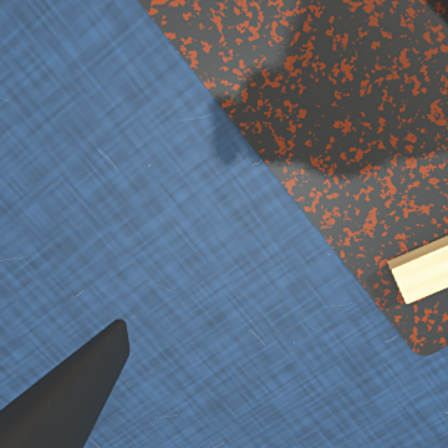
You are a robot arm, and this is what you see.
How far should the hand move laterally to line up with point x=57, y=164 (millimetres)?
142mm left
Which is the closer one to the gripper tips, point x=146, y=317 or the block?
the block
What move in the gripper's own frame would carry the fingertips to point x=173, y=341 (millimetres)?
80mm left / 101mm down / 160mm forward
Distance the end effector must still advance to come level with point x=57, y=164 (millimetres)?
approx. 160mm
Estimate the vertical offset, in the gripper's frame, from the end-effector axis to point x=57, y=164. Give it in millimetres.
21mm up
